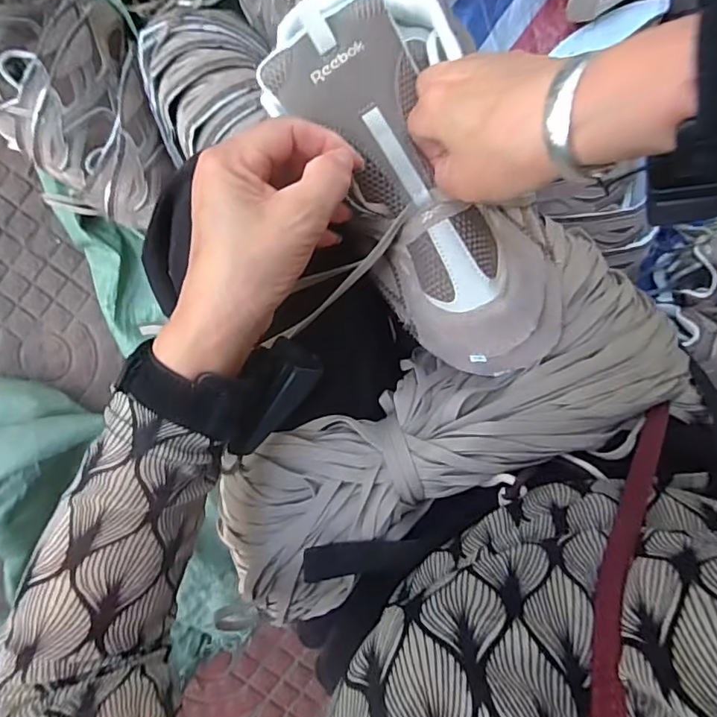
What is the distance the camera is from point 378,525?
1.026 ft

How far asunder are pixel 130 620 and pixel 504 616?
0.177m

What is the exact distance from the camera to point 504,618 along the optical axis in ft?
0.692

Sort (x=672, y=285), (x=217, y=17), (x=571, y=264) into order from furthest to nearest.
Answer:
1. (x=672, y=285)
2. (x=217, y=17)
3. (x=571, y=264)

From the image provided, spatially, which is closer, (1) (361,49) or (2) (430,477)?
(1) (361,49)

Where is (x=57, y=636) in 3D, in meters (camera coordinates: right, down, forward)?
(-0.139, 0.128, 0.242)

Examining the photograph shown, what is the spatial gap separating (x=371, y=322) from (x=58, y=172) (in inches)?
21.73

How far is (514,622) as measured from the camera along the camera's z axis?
0.210 m

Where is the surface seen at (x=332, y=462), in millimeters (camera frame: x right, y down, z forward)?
(-17, 64, 324)

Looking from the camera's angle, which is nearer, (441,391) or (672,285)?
(441,391)

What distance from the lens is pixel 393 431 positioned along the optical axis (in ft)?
1.056

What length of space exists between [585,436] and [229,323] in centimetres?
22.9

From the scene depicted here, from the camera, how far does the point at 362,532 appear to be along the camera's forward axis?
0.312 m

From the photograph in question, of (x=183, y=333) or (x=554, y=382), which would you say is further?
(x=554, y=382)

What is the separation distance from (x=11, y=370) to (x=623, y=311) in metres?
0.890

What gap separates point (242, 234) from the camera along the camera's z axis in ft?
0.752

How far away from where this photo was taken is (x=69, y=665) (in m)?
0.243

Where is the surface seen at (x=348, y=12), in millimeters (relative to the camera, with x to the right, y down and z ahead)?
(-6, -190, 265)

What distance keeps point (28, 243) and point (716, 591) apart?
3.070 ft

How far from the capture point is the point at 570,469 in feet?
1.062

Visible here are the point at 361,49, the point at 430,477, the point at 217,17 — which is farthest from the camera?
the point at 217,17

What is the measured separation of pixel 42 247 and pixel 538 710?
35.09 inches

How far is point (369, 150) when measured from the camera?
285 mm
